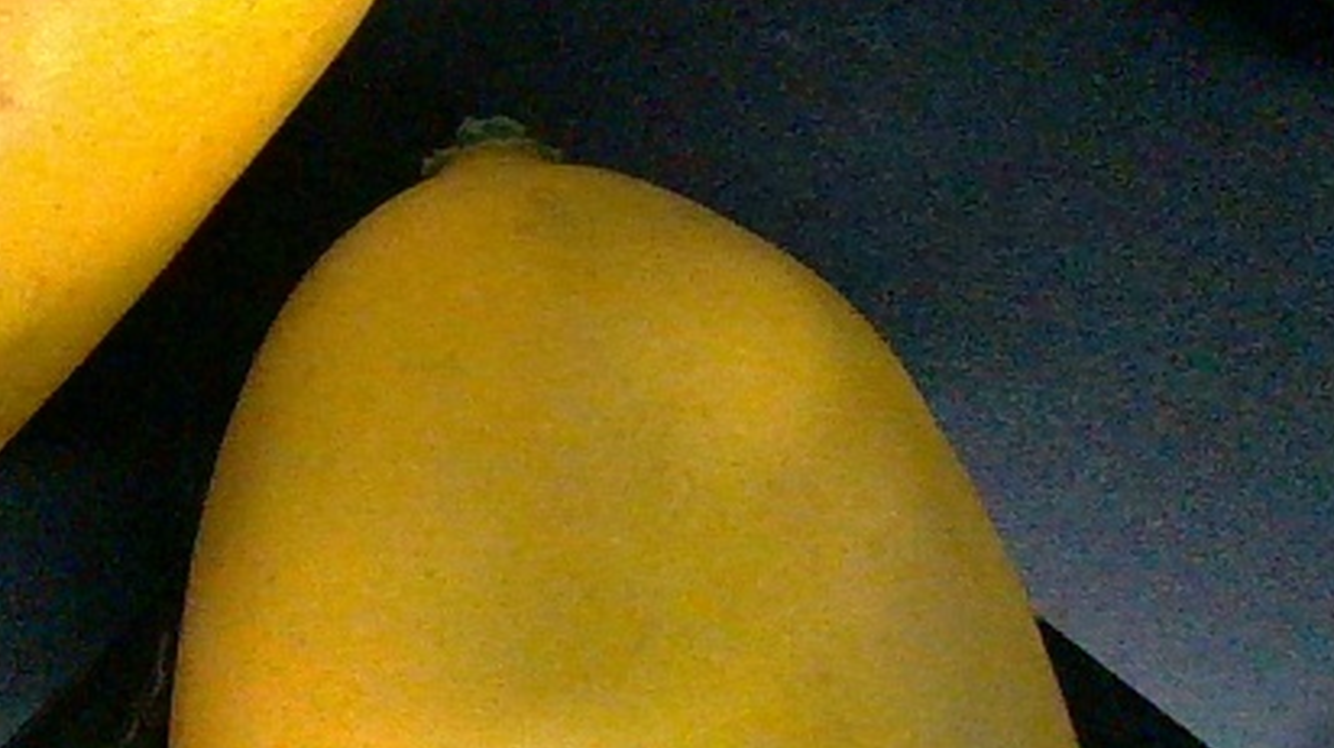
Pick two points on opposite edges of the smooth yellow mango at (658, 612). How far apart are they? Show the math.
Actual size: about 5.0 cm
Opposite edges: (186, 612), (1031, 612)
Size in the image = 1031 - 186 = 845 px
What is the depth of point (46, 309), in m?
0.068
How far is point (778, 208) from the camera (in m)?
0.114
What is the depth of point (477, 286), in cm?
7.5
